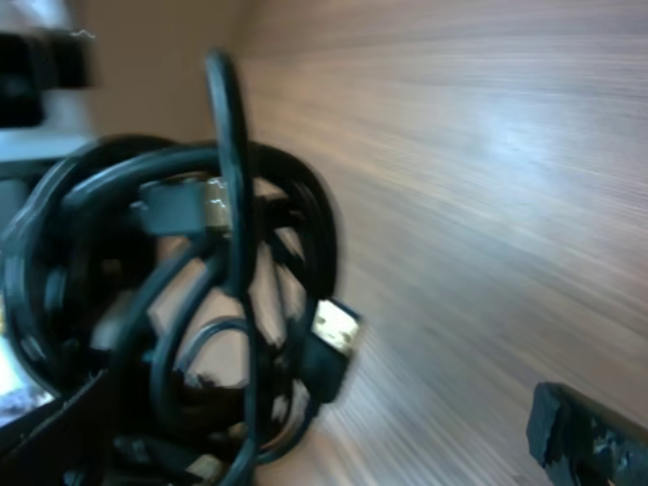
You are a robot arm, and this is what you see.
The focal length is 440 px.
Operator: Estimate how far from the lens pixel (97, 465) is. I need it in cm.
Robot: 8.8
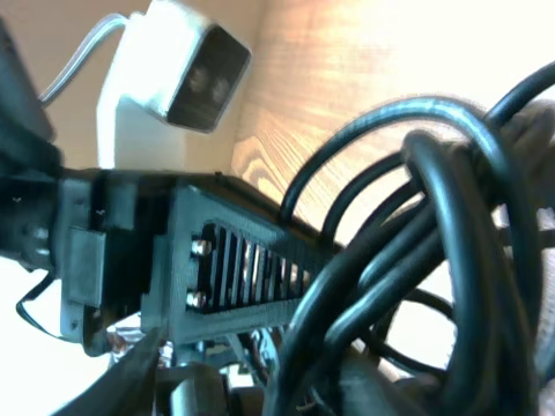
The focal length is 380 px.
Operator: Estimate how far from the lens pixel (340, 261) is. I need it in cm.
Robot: 8.4
